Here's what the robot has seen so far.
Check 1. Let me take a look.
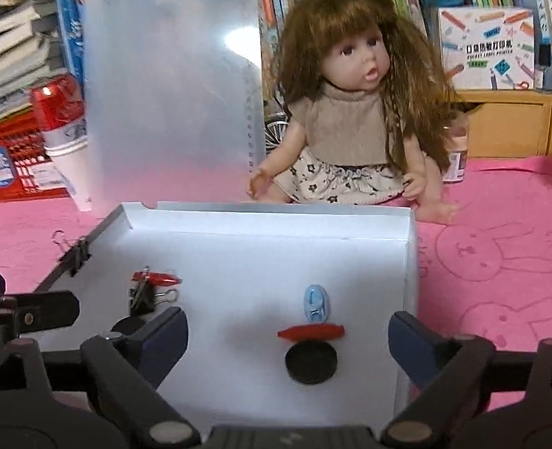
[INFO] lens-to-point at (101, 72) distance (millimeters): 447
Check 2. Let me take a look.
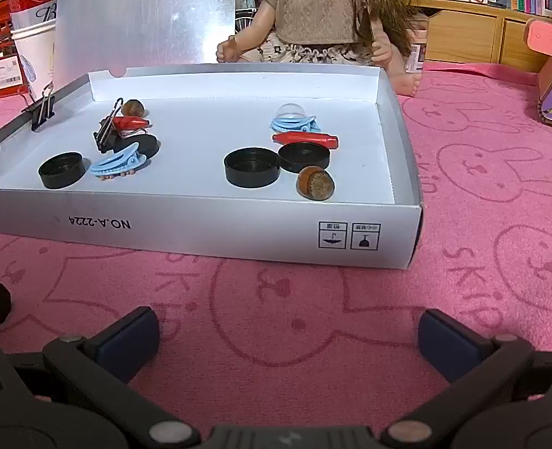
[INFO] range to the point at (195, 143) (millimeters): 291
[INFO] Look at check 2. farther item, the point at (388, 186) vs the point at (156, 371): point at (388, 186)
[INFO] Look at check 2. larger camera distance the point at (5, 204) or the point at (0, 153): point at (0, 153)
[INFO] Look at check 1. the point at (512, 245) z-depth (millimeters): 322
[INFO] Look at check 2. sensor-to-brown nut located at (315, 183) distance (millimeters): 219
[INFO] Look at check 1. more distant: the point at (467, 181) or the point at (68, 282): point at (467, 181)
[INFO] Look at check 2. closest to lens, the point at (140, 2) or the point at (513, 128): point at (513, 128)
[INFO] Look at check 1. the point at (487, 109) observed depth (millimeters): 416
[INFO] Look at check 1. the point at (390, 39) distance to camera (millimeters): 350
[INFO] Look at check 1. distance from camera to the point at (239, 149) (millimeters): 444
